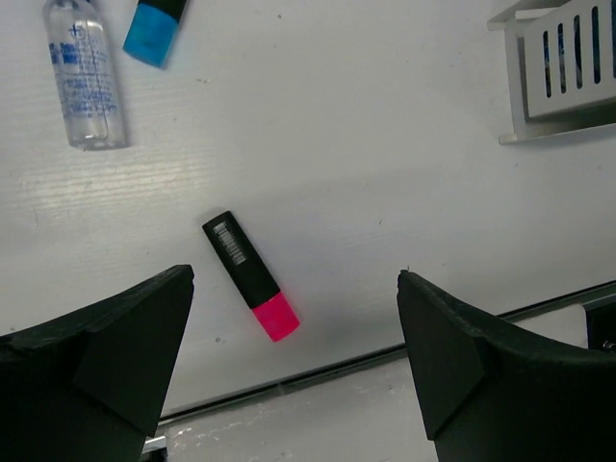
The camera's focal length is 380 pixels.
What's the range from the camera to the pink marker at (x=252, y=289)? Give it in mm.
280 millimeters
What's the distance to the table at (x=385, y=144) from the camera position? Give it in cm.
31.2 centimeters
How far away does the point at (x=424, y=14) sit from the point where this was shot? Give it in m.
0.311 meters
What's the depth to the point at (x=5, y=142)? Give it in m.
0.245 meters
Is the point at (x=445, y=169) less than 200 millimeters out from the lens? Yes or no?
No
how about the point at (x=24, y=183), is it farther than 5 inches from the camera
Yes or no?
Yes
